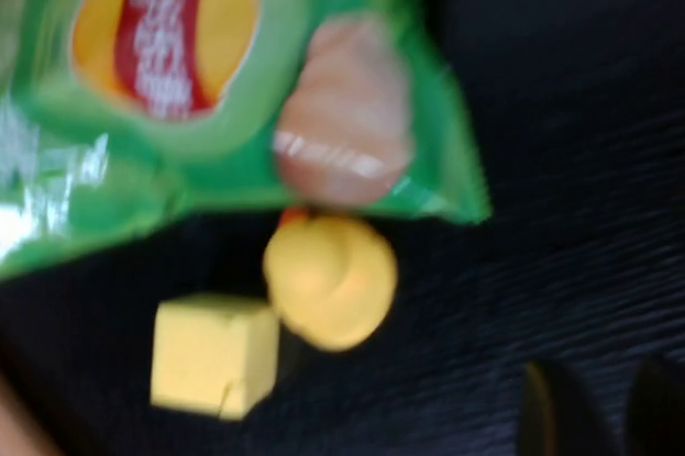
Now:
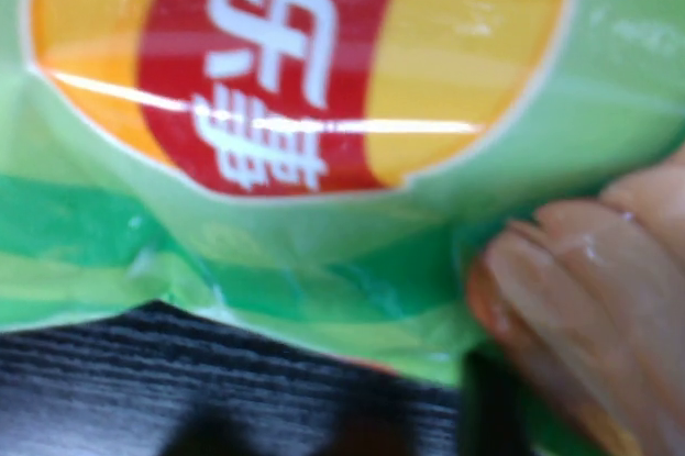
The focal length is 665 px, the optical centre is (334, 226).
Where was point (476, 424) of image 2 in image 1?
on the gripper
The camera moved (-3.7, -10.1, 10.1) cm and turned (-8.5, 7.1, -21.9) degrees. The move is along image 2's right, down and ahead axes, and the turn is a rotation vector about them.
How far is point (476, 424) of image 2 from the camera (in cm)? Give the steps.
In image 1: it moves with the camera, so can't triangulate
Depth ≈ 9.4 cm
